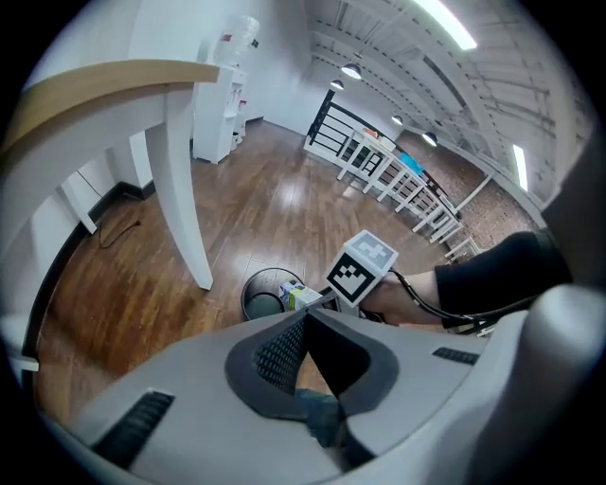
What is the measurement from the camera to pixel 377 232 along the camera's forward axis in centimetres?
160.8

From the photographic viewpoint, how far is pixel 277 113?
2.84 m

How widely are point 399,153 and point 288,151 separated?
2106 mm

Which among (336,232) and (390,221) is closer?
(336,232)

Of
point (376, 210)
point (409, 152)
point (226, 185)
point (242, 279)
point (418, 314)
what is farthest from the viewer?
point (409, 152)

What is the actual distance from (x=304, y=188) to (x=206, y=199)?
955 millimetres

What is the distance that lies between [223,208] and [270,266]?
1.695ft

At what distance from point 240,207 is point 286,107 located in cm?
358.5

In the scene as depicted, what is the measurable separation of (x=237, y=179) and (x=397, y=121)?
5.92 metres

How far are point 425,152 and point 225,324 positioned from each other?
6.66 metres

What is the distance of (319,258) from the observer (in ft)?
3.27

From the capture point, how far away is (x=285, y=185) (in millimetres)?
1363

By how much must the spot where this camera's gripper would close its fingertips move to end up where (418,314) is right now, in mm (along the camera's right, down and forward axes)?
(139, 44, 36)

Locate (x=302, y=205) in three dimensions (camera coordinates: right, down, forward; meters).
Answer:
(-0.026, -0.315, 1.281)

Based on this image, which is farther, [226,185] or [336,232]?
[336,232]

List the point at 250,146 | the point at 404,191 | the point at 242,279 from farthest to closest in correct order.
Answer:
1. the point at 404,191
2. the point at 250,146
3. the point at 242,279

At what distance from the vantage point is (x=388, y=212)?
2.21 metres

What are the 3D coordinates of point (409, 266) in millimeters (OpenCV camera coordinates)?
(1280, 335, 1515)

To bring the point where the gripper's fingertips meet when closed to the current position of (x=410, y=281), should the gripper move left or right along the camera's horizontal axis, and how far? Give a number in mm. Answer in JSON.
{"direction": "right", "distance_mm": 132}

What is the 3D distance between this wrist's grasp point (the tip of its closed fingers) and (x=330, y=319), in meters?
0.02

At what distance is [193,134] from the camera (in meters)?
0.88

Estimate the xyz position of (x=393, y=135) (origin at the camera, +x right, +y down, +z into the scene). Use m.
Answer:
(3.238, -3.819, 4.073)

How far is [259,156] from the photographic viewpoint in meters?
1.52

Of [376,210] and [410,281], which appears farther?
[376,210]

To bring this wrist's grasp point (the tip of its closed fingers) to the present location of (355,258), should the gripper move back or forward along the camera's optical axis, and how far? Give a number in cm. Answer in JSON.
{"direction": "forward", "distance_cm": 7.2}

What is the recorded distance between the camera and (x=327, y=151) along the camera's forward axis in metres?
2.44

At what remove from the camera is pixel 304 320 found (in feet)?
0.32
